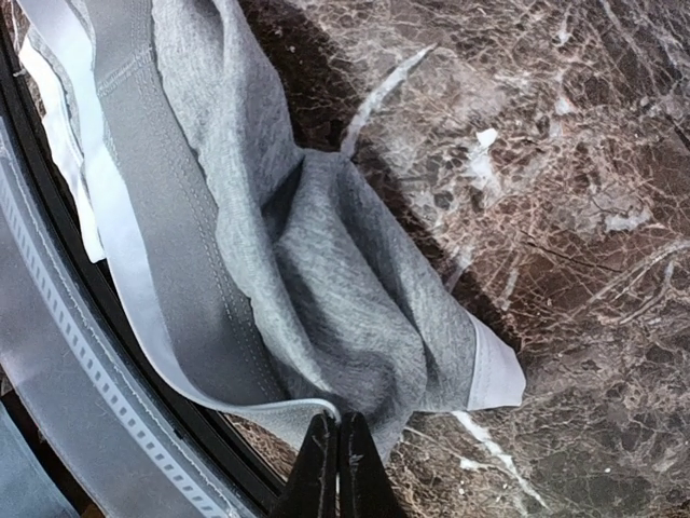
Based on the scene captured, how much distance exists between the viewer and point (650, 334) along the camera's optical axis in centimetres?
8.7

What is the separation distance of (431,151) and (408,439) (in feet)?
0.36

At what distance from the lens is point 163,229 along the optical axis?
4.52 inches

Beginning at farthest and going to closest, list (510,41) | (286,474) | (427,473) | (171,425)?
(171,425) > (286,474) > (427,473) > (510,41)

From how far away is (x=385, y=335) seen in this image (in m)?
0.10

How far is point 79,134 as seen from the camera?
0.15 meters

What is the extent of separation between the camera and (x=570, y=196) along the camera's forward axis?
0.09 m

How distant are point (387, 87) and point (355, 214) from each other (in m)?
0.04

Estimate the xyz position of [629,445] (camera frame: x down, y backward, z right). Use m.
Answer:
(0.071, -0.098, 0.113)

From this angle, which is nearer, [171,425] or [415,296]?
[415,296]

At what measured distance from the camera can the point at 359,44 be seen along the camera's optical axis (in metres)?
0.10

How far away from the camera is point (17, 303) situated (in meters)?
0.28

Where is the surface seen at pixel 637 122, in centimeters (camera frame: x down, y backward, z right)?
(-3.8, -7.5, 8.5)

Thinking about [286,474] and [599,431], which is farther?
[286,474]

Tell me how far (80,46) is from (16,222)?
18.9cm

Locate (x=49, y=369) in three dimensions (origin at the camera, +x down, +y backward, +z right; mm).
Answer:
(113, -289, -294)

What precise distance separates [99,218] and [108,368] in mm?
149

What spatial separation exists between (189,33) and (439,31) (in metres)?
0.07

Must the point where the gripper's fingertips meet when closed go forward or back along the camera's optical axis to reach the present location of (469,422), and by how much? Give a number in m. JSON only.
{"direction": "forward", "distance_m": 0.029}

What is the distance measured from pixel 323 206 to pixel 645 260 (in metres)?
0.10

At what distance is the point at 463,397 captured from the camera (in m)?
0.10

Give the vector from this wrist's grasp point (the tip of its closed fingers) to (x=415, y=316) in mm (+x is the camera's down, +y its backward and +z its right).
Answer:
(-36, -7, 22)

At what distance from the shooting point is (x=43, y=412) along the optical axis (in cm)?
37.1

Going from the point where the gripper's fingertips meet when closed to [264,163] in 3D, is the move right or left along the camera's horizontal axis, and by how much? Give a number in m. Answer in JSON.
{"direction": "left", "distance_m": 0.019}

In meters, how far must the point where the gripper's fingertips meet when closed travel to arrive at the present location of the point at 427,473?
0.07

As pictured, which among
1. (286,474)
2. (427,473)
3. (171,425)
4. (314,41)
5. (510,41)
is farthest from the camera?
(171,425)

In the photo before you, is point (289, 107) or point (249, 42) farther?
point (289, 107)
